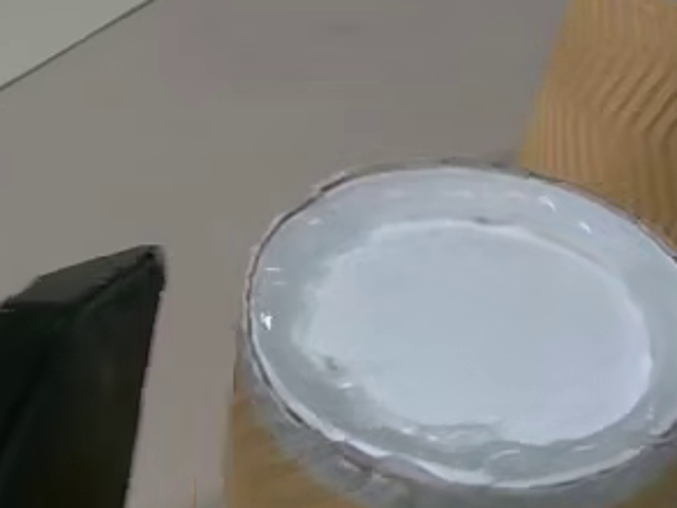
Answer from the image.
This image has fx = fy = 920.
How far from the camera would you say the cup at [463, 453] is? Somewhere near 9.0 centimetres.
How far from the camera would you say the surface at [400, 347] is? Somewhere near 10.2 centimetres.
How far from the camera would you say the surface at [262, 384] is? Somewhere near 9.9 centimetres.
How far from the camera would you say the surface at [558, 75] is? Somewhere near 20.9 centimetres.
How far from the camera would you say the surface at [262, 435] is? Somewhere near 10.0 centimetres.
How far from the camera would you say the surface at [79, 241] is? Somewhere near 24.6 centimetres.
